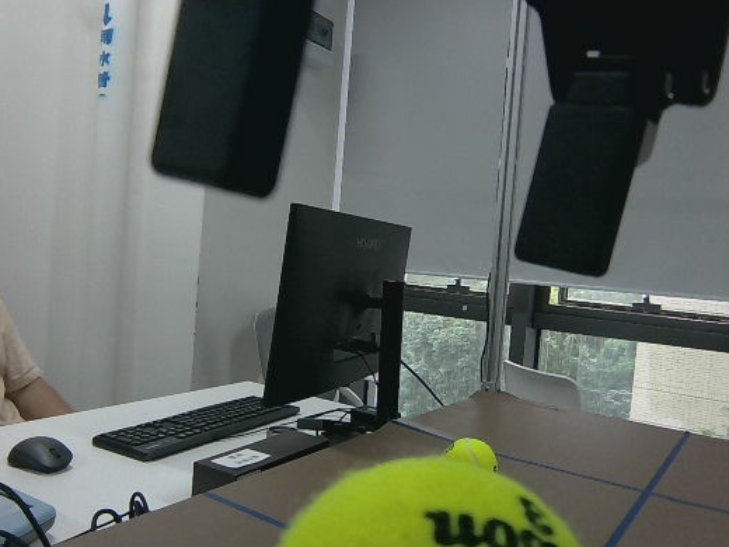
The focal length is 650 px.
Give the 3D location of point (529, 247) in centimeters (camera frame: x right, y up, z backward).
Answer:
(4.5, 0.7, -17.7)

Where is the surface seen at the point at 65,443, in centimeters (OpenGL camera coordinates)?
(-52.3, -29.8, -114.5)

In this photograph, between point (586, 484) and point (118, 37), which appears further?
point (118, 37)

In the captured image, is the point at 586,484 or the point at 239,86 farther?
the point at 586,484

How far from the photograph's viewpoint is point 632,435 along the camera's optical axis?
1.110 metres

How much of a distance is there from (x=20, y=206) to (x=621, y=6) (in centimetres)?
241.4

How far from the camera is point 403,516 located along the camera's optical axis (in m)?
0.115

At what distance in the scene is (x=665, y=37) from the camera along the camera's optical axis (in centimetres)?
14.6

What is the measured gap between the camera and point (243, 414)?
1.362m

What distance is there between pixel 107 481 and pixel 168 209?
142.7cm

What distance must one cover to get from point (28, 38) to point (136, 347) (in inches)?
43.44

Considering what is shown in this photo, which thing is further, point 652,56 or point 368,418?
point 368,418

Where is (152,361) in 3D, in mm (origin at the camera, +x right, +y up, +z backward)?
(-745, -308, -2297)

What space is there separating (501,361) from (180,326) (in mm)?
1269

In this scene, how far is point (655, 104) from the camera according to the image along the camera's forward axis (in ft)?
0.506

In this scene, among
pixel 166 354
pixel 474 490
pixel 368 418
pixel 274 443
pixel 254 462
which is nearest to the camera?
pixel 474 490

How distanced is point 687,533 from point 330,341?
0.615 meters

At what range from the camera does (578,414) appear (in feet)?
4.041

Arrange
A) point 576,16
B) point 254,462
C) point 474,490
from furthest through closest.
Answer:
point 254,462 > point 576,16 > point 474,490

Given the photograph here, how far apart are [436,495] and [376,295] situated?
116.7 cm

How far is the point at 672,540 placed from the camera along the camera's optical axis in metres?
0.692

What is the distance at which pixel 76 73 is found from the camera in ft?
7.710

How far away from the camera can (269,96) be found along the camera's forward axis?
92 mm
